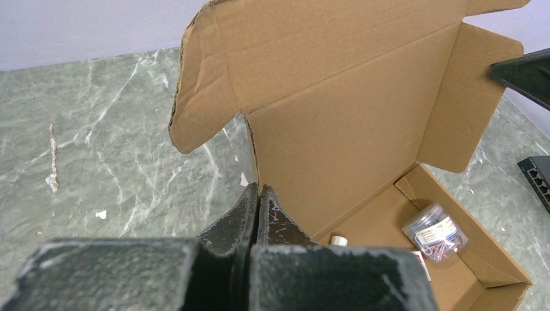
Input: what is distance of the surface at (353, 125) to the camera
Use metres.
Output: 0.235 metres
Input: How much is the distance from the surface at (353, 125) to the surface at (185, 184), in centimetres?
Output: 23.7 centimetres
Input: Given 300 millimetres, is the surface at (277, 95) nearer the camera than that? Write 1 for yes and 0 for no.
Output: 1
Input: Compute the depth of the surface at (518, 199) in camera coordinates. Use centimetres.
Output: 45.8 centimetres
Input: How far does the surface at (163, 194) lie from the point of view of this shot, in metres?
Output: 0.359 metres
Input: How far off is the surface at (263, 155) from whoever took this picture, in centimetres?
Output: 18.2 centimetres
